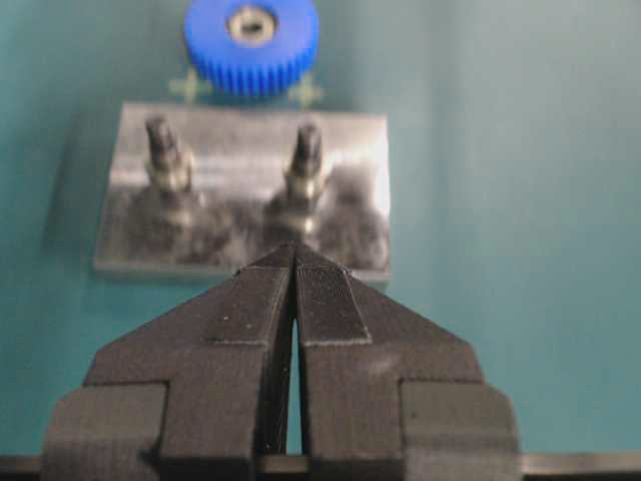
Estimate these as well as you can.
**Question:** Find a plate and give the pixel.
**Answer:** column 249, row 125

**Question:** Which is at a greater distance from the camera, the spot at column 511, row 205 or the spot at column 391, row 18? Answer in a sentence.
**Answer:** Seen from the camera, of the spot at column 511, row 205 and the spot at column 391, row 18 the further one is the spot at column 391, row 18.

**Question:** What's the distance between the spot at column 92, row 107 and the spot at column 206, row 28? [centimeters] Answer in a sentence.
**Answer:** Going straight from the spot at column 92, row 107 to the spot at column 206, row 28 covers 8.3cm.

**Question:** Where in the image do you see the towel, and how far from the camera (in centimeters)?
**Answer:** I don't see any towel in this image.

